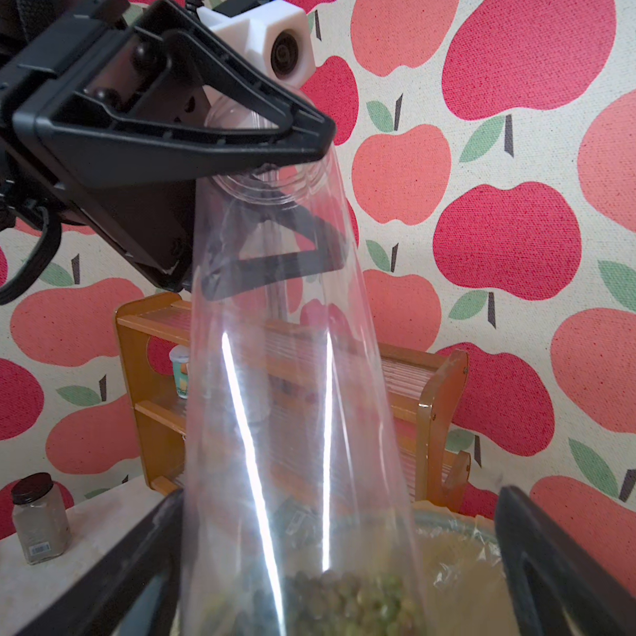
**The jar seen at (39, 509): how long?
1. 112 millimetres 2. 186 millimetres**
1. 112 millimetres

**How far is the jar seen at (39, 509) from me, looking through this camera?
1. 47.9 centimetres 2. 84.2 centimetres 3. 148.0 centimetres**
1. 47.9 centimetres

